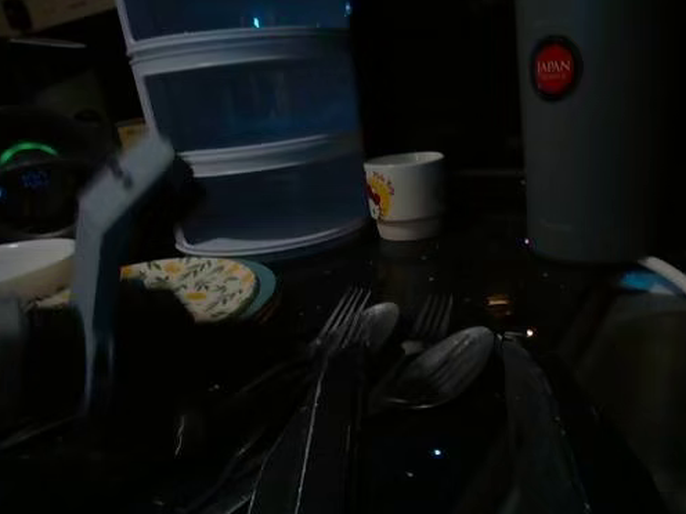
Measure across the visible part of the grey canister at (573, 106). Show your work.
Actual size ≈ 10.0 cm
Opposite edges: (522, 108), (655, 103)
Size in pixels = √((655 − 522)² + (108 − 103)²) = 133 px
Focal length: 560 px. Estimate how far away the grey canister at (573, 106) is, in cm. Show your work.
Depth = focal length × actual size / size in pixels = 560 × 10.0 / 133 = 42.1 cm
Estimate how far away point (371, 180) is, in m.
0.589
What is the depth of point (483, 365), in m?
0.321
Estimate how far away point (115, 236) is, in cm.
23.1
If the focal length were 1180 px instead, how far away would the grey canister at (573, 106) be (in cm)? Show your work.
Depth = focal length × actual size / size in pixels = 1180 × 10.0 / 133 = 88.7 cm
